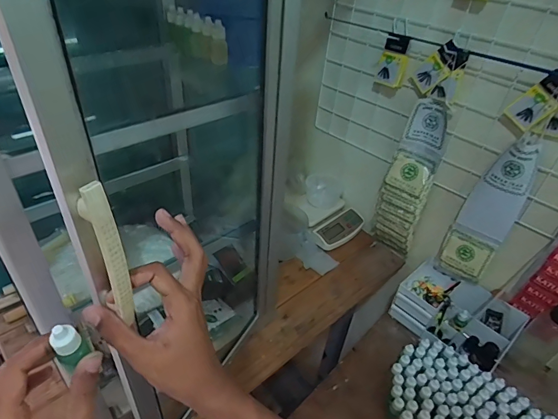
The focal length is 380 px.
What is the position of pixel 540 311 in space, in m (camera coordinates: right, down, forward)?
(0.514, 0.200, 0.769)

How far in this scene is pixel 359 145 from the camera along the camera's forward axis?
92.3 cm

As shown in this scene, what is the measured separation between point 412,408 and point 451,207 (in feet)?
1.314

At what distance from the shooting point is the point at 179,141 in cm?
72.5

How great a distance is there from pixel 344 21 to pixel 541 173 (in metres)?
0.479

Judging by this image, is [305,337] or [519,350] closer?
[305,337]

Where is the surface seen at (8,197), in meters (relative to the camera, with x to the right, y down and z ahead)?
(-0.223, -0.010, 0.307)

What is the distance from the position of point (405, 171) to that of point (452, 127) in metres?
0.125

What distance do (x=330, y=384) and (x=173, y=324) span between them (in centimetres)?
53.8

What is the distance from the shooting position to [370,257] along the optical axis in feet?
3.055

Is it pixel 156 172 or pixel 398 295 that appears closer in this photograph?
pixel 156 172

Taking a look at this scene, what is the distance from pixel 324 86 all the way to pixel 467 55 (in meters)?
0.326

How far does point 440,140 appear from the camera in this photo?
777 mm

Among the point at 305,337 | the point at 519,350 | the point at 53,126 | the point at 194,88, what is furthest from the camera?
the point at 519,350

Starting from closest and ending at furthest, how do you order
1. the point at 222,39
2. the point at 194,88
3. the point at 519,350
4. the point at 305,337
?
the point at 222,39 < the point at 194,88 < the point at 305,337 < the point at 519,350

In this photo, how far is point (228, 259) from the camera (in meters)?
0.691

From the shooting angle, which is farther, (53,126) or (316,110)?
(316,110)

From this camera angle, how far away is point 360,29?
78.8 cm

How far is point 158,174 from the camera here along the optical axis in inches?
29.90

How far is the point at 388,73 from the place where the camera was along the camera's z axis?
0.770m

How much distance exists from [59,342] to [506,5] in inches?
29.83

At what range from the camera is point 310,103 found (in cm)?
96.4

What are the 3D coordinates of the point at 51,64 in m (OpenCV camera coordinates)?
(-0.128, -0.082, 0.212)
